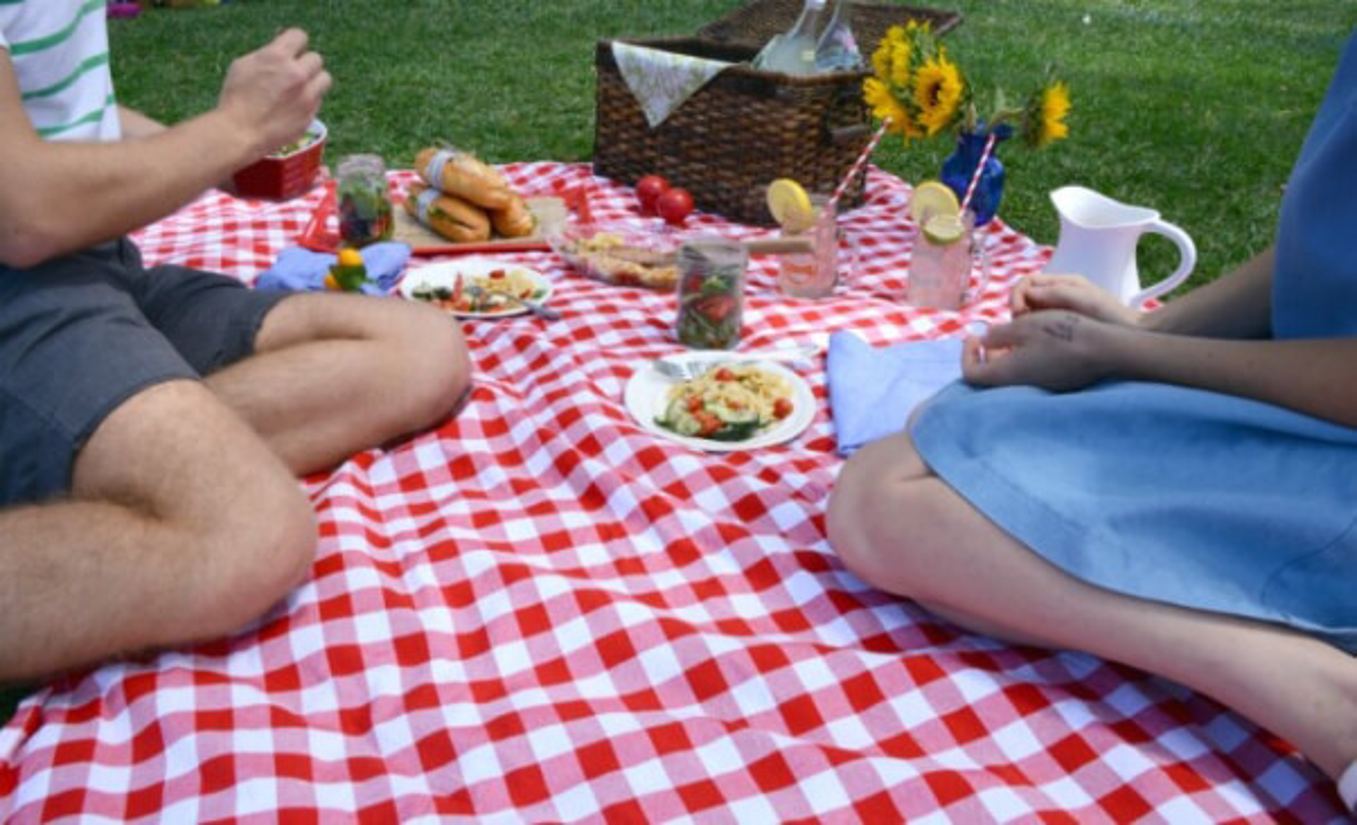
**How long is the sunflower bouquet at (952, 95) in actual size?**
~1 ft

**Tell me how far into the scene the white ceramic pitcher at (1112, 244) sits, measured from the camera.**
~7 ft

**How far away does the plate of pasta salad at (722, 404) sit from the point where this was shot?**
~7 ft

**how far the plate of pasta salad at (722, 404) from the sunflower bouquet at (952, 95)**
~2 ft

